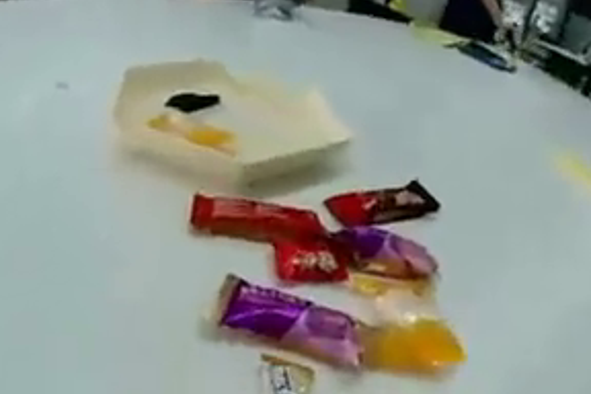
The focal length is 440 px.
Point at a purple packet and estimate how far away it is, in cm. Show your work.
Location: (278, 317)
Edge pixels: (218, 298), (360, 345)
Apparent size = sqrt((360 - 218)^2 + (345 - 298)^2) = 150 px
Physical size: about 7.5 cm
Distance = focal length * physical size / apparent size = 440 * 7.5 / 150 = 22.0 cm
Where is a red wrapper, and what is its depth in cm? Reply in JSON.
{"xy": [409, 202], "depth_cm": 33.5}
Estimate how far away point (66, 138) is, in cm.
32.4
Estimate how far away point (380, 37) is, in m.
0.982
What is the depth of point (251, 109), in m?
0.422
